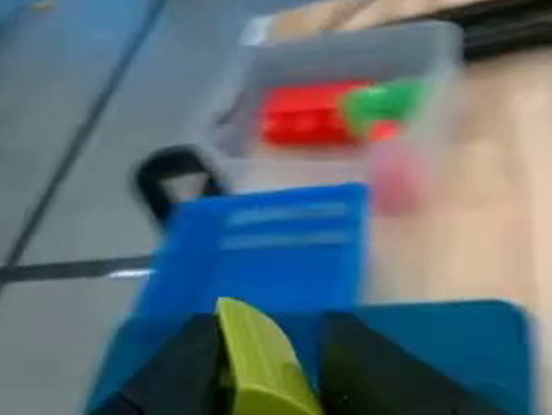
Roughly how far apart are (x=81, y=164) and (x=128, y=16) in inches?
50.61

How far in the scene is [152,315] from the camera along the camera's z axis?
42.3 cm

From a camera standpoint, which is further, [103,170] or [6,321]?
[103,170]

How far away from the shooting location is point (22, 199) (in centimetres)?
248.5

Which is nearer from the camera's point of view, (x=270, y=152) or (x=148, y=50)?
(x=270, y=152)

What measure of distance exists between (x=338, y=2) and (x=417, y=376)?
29.19 inches

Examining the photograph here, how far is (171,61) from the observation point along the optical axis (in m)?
2.847

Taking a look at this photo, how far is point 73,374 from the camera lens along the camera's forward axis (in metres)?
1.695

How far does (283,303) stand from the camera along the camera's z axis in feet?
1.528

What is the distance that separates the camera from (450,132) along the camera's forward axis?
0.522 meters

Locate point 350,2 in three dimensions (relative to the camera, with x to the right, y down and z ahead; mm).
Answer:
(84, -237, 758)

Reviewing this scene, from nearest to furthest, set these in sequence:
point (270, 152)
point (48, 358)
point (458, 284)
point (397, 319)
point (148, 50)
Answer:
point (397, 319), point (458, 284), point (270, 152), point (48, 358), point (148, 50)

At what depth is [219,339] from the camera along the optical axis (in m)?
0.095

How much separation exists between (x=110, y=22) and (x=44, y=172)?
1258mm

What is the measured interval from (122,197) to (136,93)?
704 millimetres

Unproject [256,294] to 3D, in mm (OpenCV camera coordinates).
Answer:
(-16, 66, 481)

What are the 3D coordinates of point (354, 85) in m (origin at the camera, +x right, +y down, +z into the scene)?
(0.068, -0.108, 0.580)

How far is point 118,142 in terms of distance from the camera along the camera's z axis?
8.264 ft

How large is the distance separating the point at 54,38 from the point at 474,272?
3672mm

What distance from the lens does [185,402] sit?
0.231 feet

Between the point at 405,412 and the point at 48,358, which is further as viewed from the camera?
the point at 48,358

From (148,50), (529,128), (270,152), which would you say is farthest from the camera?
(148,50)

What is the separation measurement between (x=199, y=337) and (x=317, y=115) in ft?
1.583
